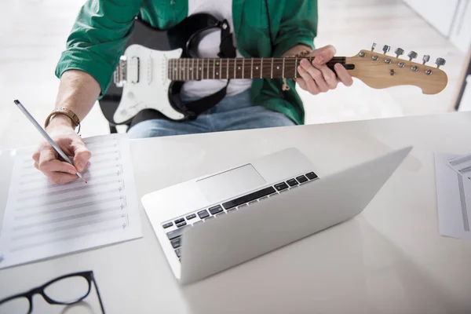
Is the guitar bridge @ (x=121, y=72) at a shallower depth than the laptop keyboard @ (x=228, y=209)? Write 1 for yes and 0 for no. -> 0
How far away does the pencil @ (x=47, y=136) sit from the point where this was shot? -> Approximately 99 cm
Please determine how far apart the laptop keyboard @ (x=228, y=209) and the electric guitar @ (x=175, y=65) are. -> Approximately 55 cm
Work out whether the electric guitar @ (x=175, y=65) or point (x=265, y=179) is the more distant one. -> The electric guitar @ (x=175, y=65)
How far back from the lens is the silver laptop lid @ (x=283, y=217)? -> Approximately 89 cm
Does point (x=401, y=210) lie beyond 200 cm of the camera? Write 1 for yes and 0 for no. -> 0
